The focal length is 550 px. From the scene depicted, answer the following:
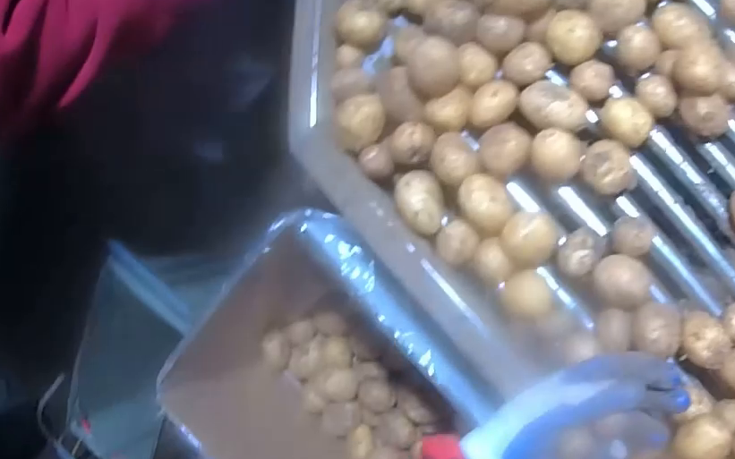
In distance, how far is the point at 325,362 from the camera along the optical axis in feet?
2.36

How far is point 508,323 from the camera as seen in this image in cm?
43.3

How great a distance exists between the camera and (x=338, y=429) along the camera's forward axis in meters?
0.69

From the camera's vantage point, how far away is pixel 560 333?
0.41 m

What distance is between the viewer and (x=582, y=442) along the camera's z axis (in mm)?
327

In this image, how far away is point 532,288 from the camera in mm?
419
